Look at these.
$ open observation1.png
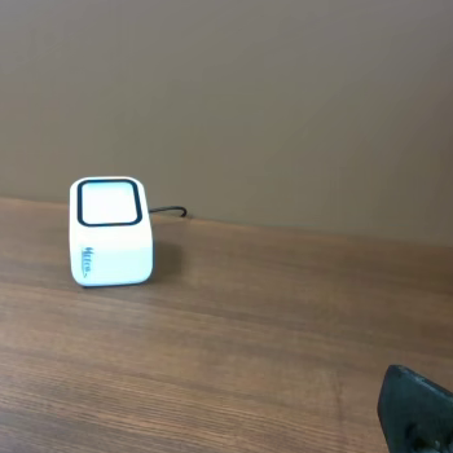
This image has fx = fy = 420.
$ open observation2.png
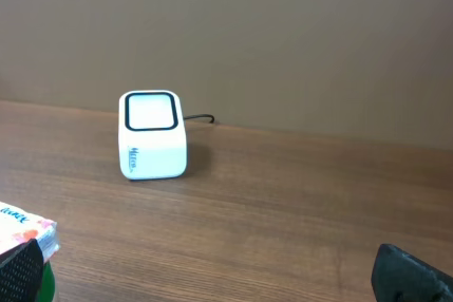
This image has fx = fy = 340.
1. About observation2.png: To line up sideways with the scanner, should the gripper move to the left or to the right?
left
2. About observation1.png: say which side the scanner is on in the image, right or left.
left
